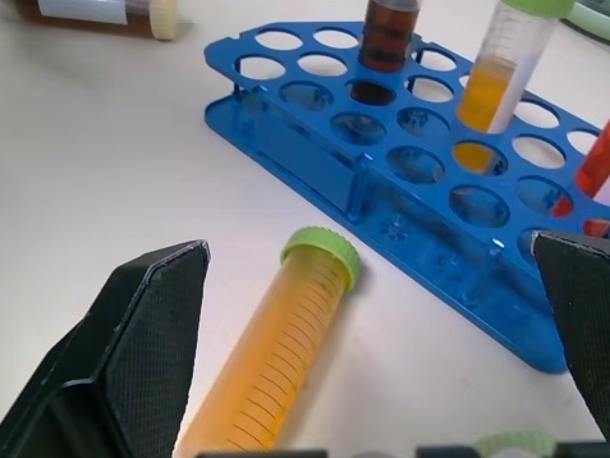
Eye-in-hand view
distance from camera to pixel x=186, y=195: 0.270 metres
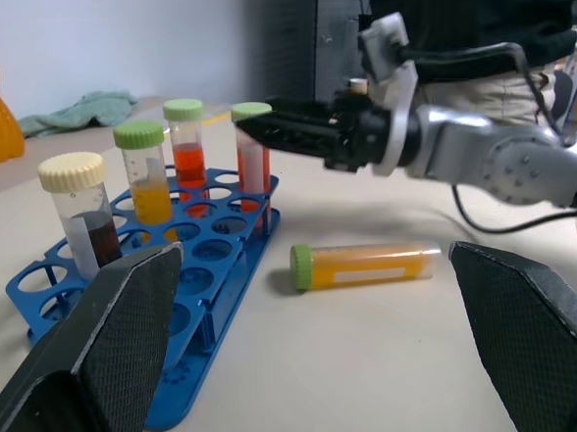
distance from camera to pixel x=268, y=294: 0.291 metres
